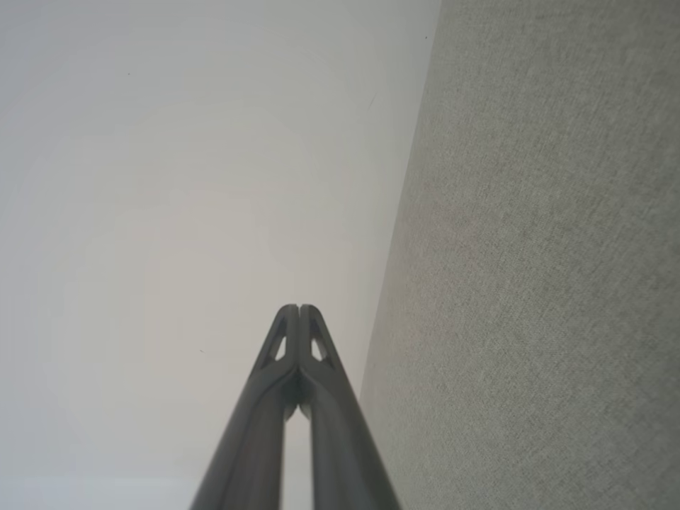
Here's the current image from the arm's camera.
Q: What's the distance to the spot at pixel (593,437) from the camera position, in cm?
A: 15.5
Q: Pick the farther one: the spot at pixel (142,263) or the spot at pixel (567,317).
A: spot at pixel (142,263)
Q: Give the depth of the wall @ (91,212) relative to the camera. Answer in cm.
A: 47.6
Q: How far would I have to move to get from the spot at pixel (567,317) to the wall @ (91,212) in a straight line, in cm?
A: 56.9
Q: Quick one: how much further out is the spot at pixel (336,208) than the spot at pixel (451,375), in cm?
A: 28.2
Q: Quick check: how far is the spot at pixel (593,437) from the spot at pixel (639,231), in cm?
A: 8.6
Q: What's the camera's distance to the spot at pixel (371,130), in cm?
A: 51.9
